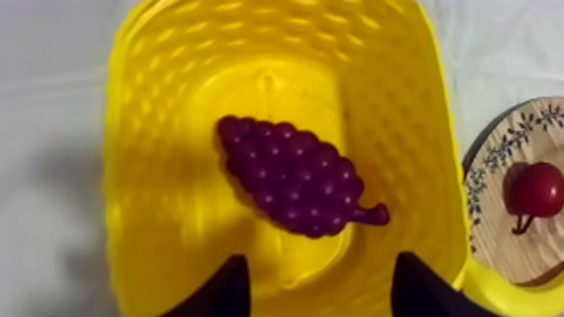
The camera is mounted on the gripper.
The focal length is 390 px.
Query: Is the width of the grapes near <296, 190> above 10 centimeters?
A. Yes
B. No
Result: B
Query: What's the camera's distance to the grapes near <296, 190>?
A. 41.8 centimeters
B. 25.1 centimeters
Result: B
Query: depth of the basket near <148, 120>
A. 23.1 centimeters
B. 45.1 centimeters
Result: A
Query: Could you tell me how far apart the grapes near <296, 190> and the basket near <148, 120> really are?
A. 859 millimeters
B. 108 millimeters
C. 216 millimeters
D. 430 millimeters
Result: B
